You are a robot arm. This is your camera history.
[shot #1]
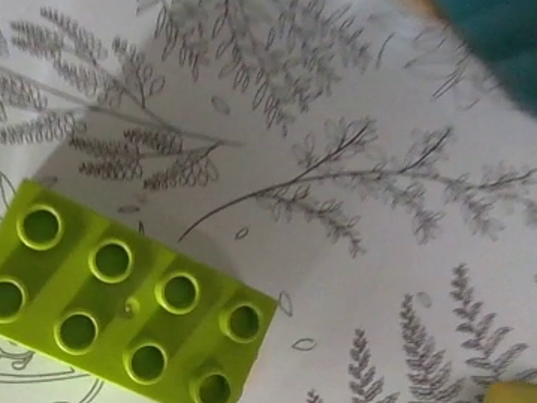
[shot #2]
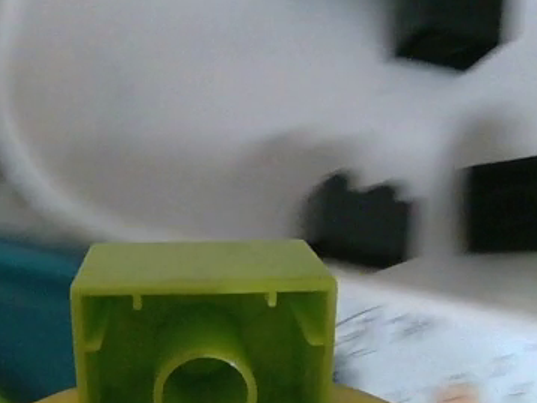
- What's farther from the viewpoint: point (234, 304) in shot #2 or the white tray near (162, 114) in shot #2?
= white tray near (162, 114) in shot #2
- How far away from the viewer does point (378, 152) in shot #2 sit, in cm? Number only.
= 22.3
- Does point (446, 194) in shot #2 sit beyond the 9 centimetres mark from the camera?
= yes
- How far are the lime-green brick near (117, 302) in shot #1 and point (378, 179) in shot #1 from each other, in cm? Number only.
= 8.4
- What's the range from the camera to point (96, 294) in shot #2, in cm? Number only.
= 7.3
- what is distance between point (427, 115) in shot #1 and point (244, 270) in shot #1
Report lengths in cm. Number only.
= 7.2
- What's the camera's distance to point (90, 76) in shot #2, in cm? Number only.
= 20.4
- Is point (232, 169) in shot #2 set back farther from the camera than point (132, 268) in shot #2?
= yes
